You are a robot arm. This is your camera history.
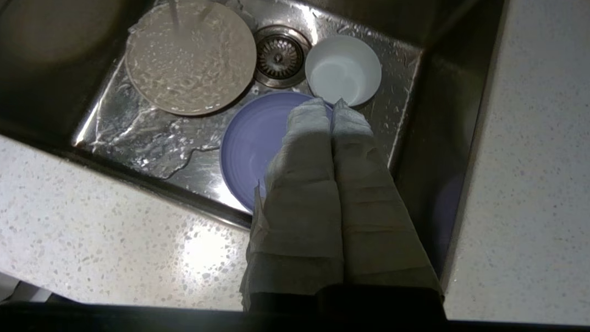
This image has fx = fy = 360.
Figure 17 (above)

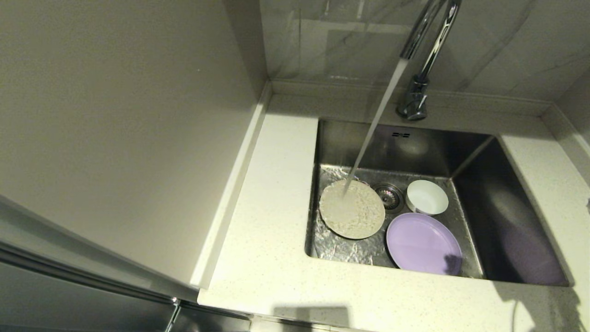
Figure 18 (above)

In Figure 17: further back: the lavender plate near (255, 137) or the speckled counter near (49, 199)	The lavender plate.
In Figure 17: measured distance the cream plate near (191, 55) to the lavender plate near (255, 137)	6.5 inches.
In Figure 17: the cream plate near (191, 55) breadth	7.9 inches.
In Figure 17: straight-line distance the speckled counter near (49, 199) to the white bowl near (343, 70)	17.5 inches.
